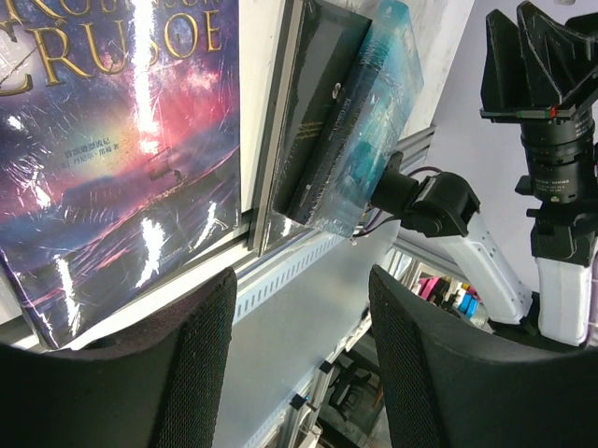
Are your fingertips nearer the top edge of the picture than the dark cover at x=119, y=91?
no
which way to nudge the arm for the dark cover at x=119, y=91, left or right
left
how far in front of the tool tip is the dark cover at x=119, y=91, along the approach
roughly 7.2 cm
